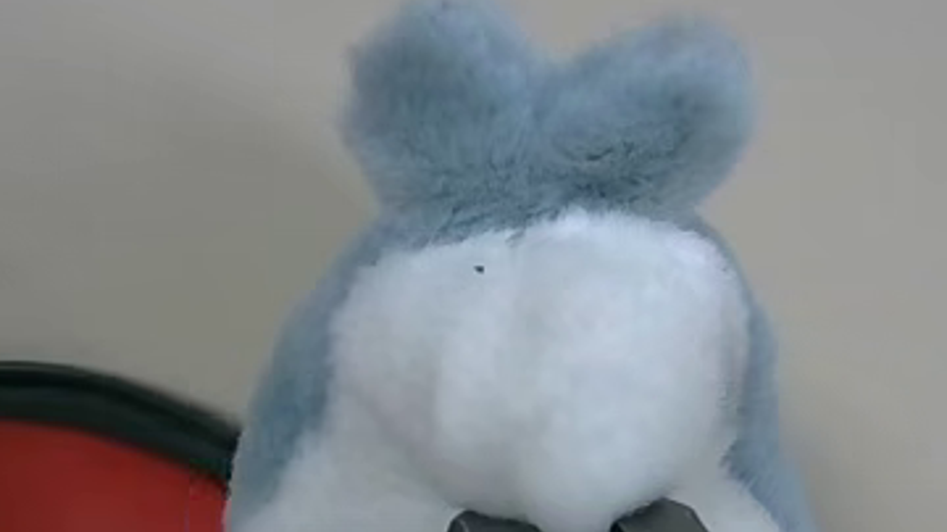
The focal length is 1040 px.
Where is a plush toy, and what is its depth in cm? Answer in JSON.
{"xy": [537, 348], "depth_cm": 8.9}
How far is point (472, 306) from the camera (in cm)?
9.4
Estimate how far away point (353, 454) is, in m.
0.102
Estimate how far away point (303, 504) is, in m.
0.106
